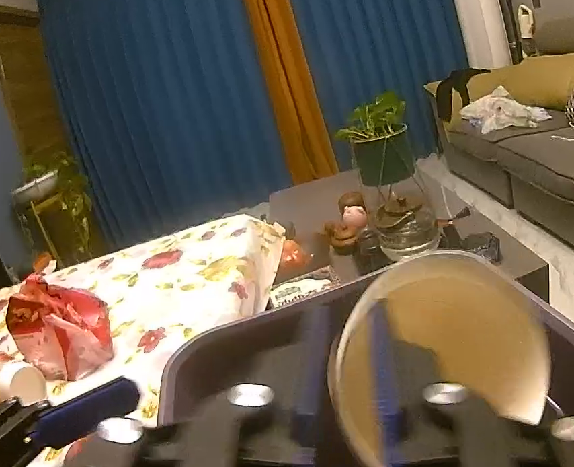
Which of these is closer to the viewer: the surface at column 408, row 192 or the surface at column 418, row 409? Answer in a sentence.
Of the surface at column 418, row 409 and the surface at column 408, row 192, the one nearer the lens is the surface at column 418, row 409.
Is the surface at column 216, row 168 further away from the camera than the surface at column 515, row 447?
Yes
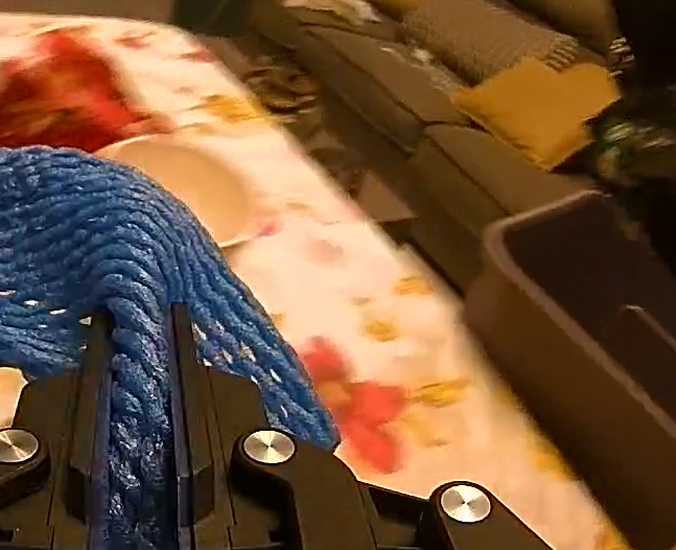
Which of these is closer to the viewer: the surface at column 517, row 239 or the surface at column 252, row 448? Answer in a sentence.
Of the surface at column 252, row 448 and the surface at column 517, row 239, the one nearer the lens is the surface at column 252, row 448.
Is the surface at column 192, row 285 further away from the camera than the surface at column 495, row 0?
No
